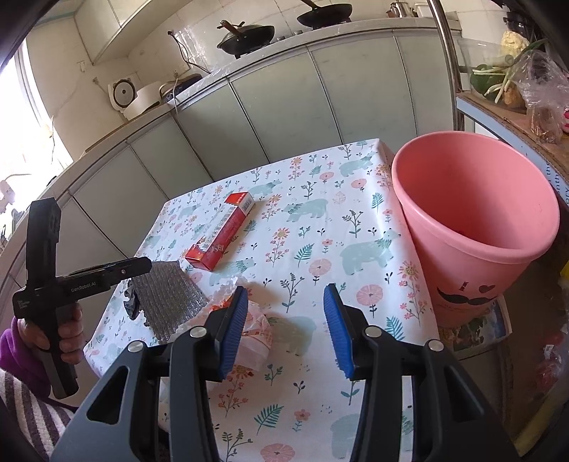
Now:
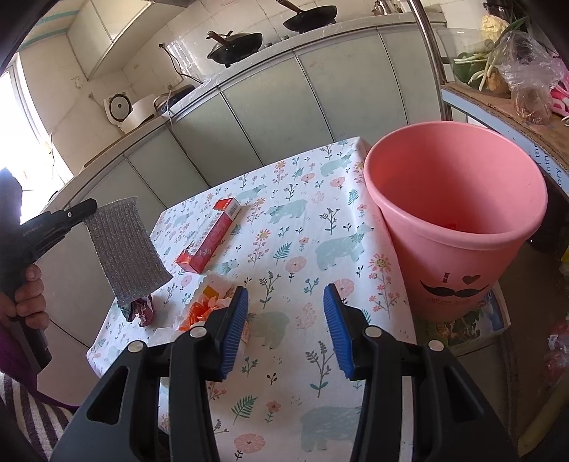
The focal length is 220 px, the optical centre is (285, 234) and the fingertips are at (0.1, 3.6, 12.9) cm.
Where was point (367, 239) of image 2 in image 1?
[396, 245]
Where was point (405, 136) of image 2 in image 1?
[428, 143]
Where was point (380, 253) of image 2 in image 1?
[408, 260]
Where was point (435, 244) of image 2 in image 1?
[461, 253]
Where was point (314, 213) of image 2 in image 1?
[336, 214]
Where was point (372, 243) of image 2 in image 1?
[400, 250]
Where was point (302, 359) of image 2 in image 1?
[332, 367]
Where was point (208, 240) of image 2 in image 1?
[221, 236]
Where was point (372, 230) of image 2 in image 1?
[399, 236]
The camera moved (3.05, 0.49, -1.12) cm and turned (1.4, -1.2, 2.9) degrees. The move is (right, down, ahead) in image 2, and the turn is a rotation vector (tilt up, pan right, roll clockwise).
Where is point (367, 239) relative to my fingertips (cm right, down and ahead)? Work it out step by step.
In image 1: (396, 245)
Lens distortion: too large to triangulate
Estimated depth: about 19.4 cm
Right of the camera: about 7.7 cm
Down from the camera: about 0.4 cm
From the fingertips = (right, down, depth) - fingertips = (7.7, 0.4, 19.4) - (0.1, 3.6, 12.9) = (7.6, -3.2, 6.5) cm
Between the fingers? no
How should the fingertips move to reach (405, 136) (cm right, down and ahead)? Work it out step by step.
In image 1: (428, 143)
Lens distortion: too large to triangulate
Estimated depth: about 24.8 cm
Right of the camera: about 16.7 cm
Down from the camera: about -13.6 cm
From the fingertips = (right, down, depth) - fingertips = (16.7, -13.6, 24.8) - (0.1, 3.6, 12.9) = (16.6, -17.2, 11.9) cm
Between the fingers? no
